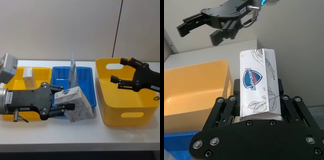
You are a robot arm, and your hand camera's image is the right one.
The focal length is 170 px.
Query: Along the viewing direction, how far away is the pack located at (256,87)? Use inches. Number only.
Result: 5.7
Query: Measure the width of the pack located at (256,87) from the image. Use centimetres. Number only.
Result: 3.5
